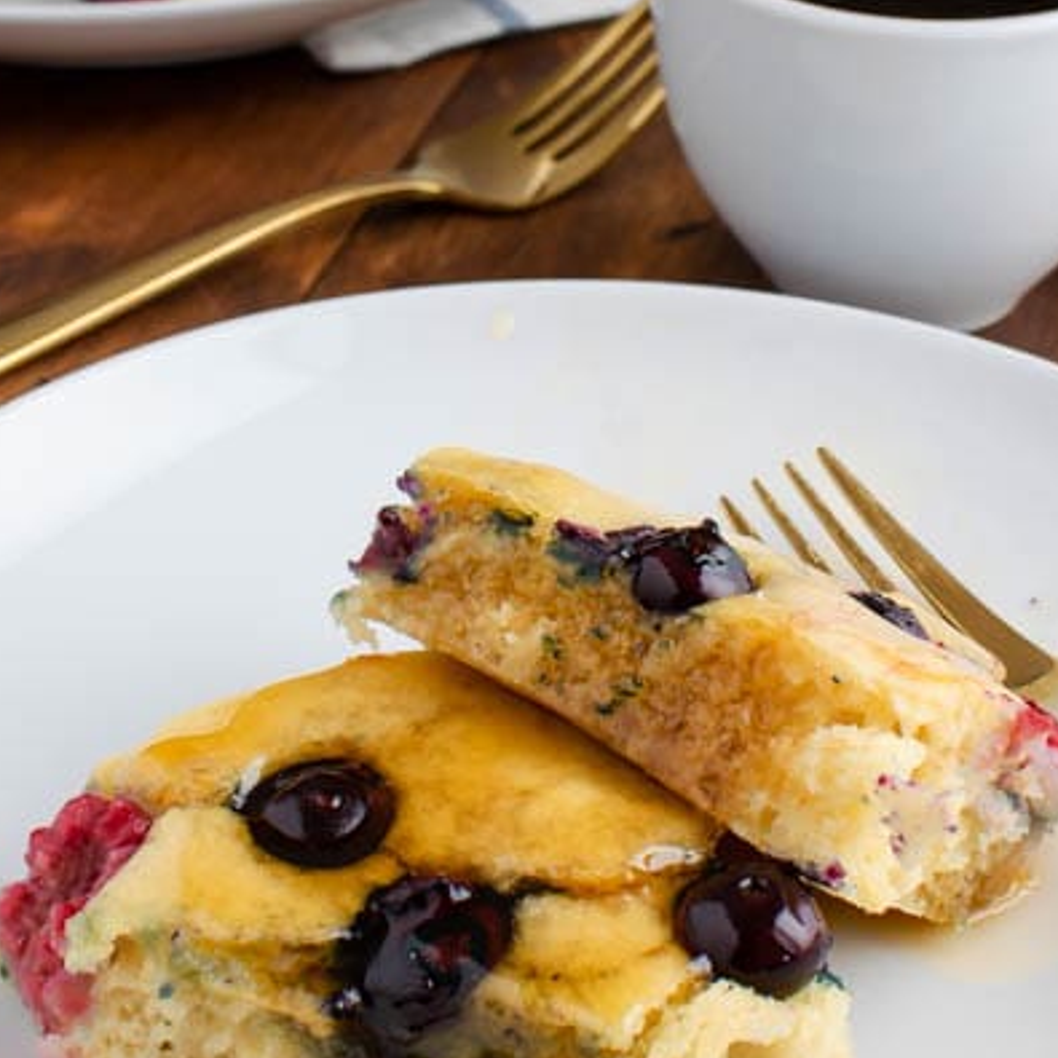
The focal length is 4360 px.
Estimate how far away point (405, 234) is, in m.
0.596
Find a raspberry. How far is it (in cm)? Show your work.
Position in the image: (60, 898)
Endpoints: (25, 1000), (100, 796)
Apparent span = √((100 - 25)² + (1000 - 796)²) = 217 px
Actual span ≈ 2.2 cm
Depth = focal length × actual span / apparent span = 4360 × 2.2 / 217 = 44.2 cm
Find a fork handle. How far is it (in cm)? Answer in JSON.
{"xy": [46, 322], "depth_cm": 56.2}
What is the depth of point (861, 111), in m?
0.546
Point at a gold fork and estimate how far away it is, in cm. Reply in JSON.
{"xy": [437, 172], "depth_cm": 59.6}
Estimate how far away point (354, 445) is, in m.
0.519
